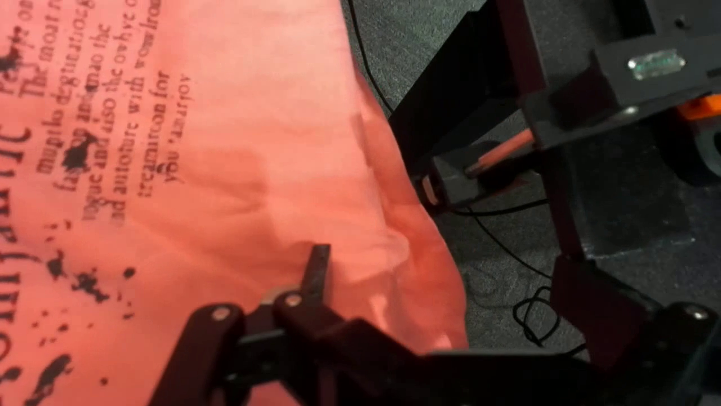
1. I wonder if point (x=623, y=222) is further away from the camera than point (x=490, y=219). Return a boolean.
False
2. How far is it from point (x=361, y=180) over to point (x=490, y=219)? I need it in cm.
82.6 centimetres
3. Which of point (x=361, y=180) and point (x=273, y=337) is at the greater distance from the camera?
Point (x=361, y=180)
